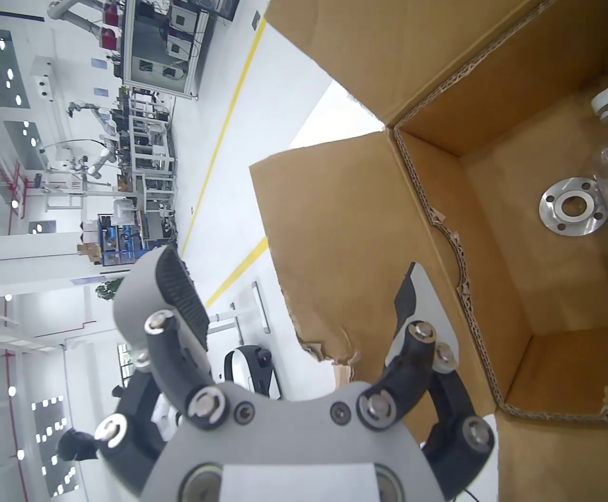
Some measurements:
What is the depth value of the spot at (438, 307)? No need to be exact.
4 in
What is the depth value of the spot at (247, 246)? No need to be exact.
85 in
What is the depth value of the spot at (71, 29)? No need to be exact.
121 in
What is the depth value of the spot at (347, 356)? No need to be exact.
6 in
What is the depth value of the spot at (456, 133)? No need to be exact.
8 in
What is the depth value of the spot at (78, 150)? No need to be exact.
170 in
